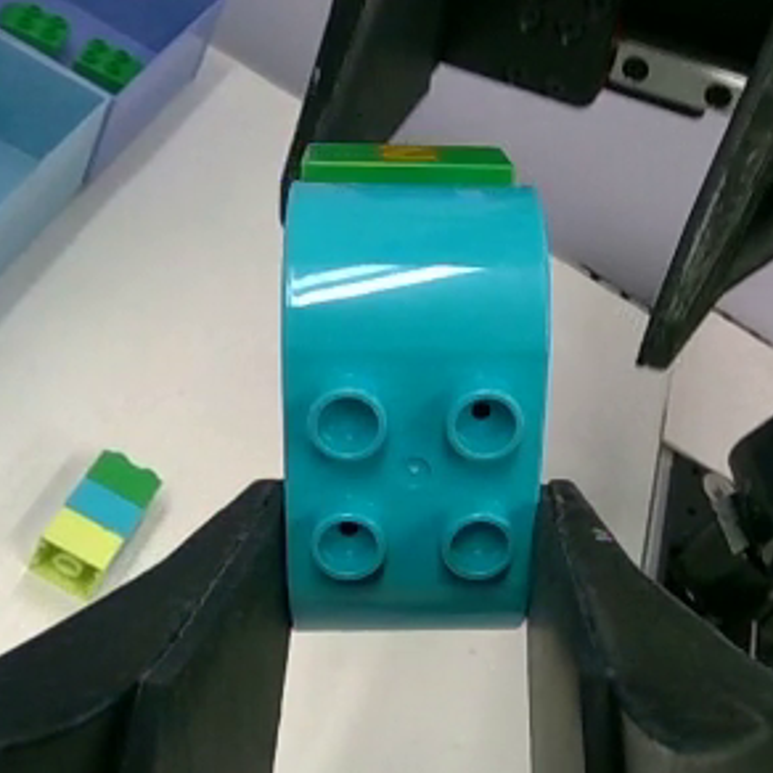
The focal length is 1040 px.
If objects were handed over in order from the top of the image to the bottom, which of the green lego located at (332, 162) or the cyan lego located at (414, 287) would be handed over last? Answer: The cyan lego.
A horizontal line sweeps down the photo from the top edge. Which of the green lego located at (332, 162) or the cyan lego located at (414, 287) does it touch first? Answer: The green lego.
